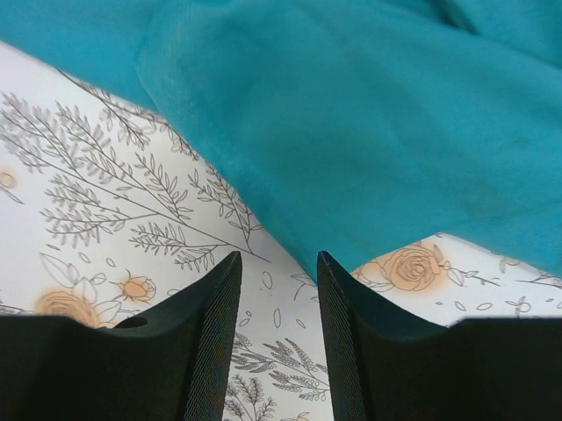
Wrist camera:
Estimate how far from the lens the point at 454,94 is. (in centimeters) Roughly is fine. Answer: The point at 454,94 sits about 13 centimetres away.
Report the depth value at the point at 449,63. (in centimeters) Roughly is fine. Answer: Maybe 12 centimetres.
Is the point at 527,22 less than 24 centimetres out from the lens? Yes or no? Answer: Yes.
Please report the distance between the lens and the point at 216,326. (in centimeters) Roughly is fine. Answer: It's roughly 9 centimetres from the lens.
How far is the point at 185,131 from where the picture was taken (centimeters)? Roughly is fine. Answer: 15 centimetres or so.
the camera and the point at 442,96 less than 7 centimetres apart? Yes or no? Answer: No.
The point at 277,85: less than 30 centimetres from camera? Yes or no? Answer: Yes.
